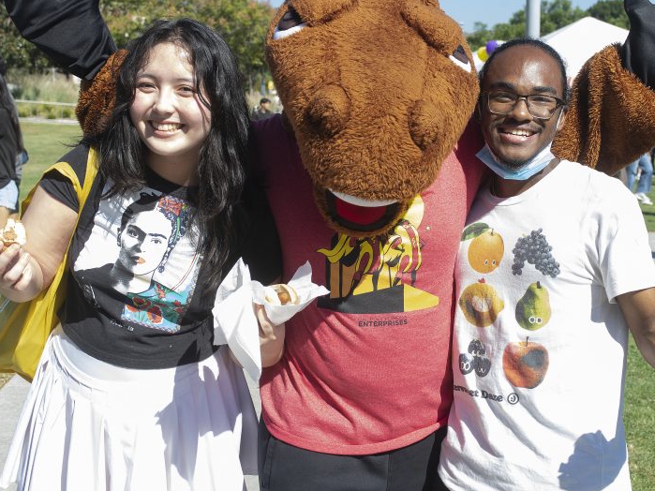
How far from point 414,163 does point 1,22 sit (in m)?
36.0

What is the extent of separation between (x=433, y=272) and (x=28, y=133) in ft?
83.2

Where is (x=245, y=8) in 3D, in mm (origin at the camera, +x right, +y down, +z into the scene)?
(-3392, -9856, 33856)

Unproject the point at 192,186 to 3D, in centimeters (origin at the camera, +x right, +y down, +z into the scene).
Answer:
(-35, -15, 209)

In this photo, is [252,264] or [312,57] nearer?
[312,57]

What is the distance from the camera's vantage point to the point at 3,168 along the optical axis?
6.22 metres

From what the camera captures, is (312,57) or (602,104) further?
(602,104)

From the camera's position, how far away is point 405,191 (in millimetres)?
1672

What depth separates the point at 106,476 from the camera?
2.07 meters

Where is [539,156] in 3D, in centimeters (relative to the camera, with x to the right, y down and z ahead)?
(51, -21, 194)

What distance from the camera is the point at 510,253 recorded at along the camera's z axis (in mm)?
1930

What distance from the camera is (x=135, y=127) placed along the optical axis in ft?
6.61

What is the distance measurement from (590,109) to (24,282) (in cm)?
146

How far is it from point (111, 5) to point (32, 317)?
118ft

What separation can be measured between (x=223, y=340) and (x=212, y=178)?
1.42 feet

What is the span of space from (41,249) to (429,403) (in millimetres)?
1026

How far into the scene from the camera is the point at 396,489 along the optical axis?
6.74ft

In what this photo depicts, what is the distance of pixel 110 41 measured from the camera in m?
2.19

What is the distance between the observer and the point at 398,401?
199cm

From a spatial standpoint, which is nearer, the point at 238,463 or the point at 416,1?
the point at 416,1

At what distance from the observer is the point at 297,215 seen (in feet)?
6.52
